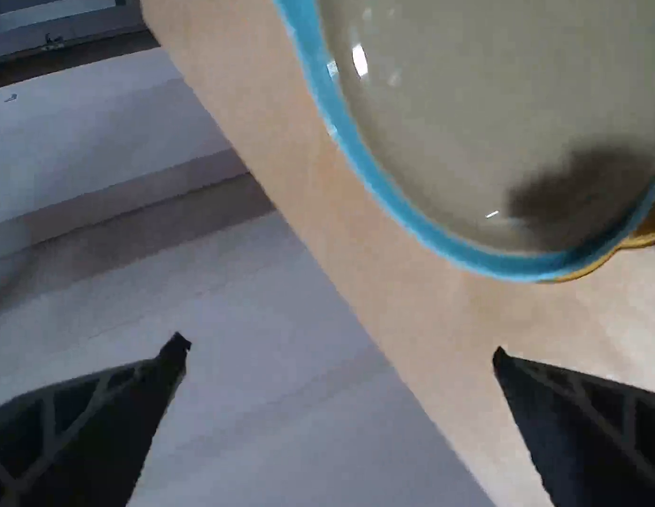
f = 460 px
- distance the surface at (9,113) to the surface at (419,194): 352.5 cm.
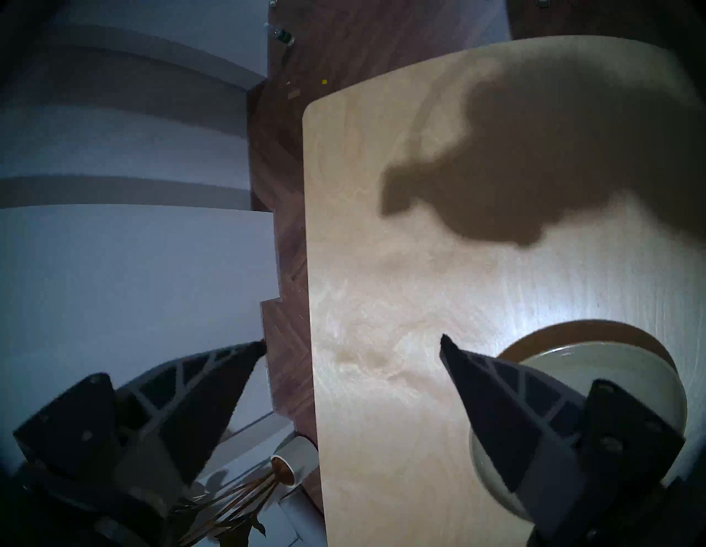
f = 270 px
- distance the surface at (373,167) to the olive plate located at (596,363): 27.5 cm.
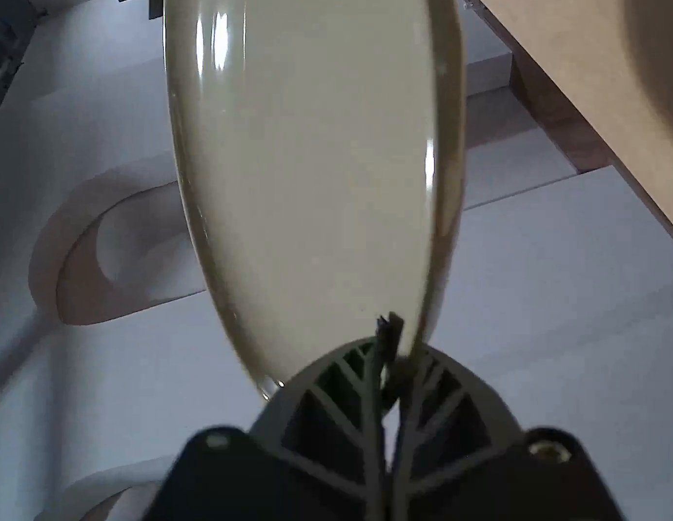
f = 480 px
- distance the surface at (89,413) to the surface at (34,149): 152.1 cm.
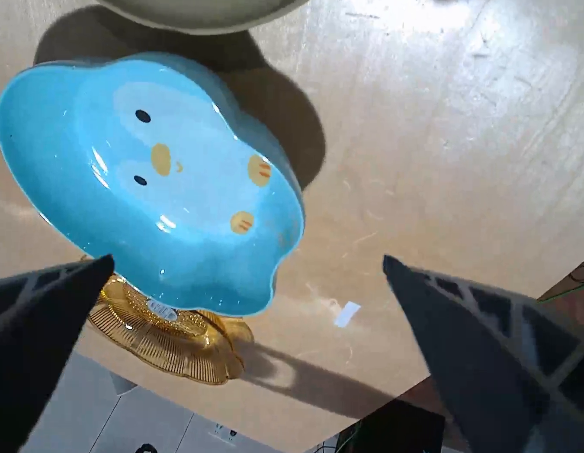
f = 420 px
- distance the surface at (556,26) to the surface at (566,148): 6.8 cm.
